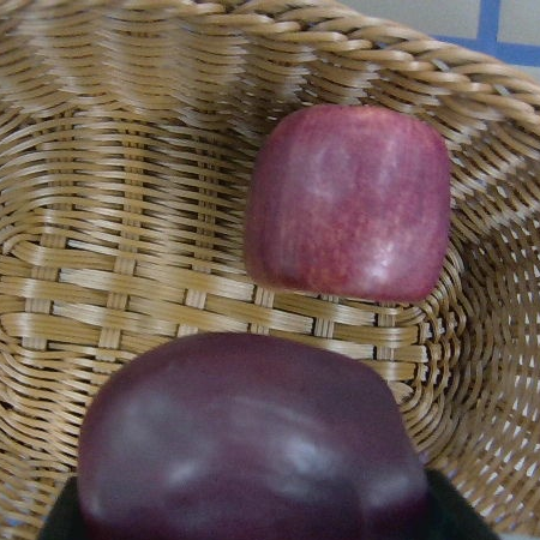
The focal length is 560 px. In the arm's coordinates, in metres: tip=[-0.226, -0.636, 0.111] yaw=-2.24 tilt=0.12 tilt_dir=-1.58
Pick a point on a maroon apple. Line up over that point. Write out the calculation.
Maroon apple: pixel (347, 216)
Going straight down, the gripper lands at: (251, 488)
Gap right in the picture ≈ 0.037 m
Gap up in the picture ≈ 0.079 m
Picture right, in the arm's axes = (cos(yaw), sin(yaw)) = (cos(-2.24), sin(-2.24)) = (-0.620, -0.784)
Picture up, in the arm's axes = (-sin(yaw), cos(yaw)) = (0.784, -0.620)
Move = gap right * picture right + gap up * picture up = 0.037 * (-0.620, -0.784) + 0.079 * (0.784, -0.620) = (0.039, -0.078) m
Target = tip + move = (-0.226, -0.636) + (0.039, -0.078) = (-0.187, -0.714) m
Distance to move = sqrt(0.039^2 + (-0.078)^2) = 0.087 m
Lined up to begin with (within 0.02 m)? 0.087 >= 0.02, so no
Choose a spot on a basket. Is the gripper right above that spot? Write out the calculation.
Basket: pixel (37, 162)
Going straight down, the gripper lands at: (251, 488)
Gap right in the picture ≈ -0.075 m
Gap up in the picture ≈ 0.110 m
Picture right, in the arm's axes = (cos(yaw), sin(yaw)) = (cos(-2.24), sin(-2.24)) = (-0.620, -0.784)
Picture up, in the arm's axes = (-sin(yaw), cos(yaw)) = (0.784, -0.620)
Move = gap right * picture right + gap up * picture up = -0.075 * (-0.620, -0.784) + 0.110 * (0.784, -0.620) = (0.133, -0.009) m
Target = tip + move = (-0.226, -0.636) + (0.133, -0.009) = (-0.093, -0.645) m
Distance to move = sqrt(0.133^2 + (-0.009)^2) = 0.133 m
Lined up (within 0.02 m)? 0.133 >= 0.02, so no
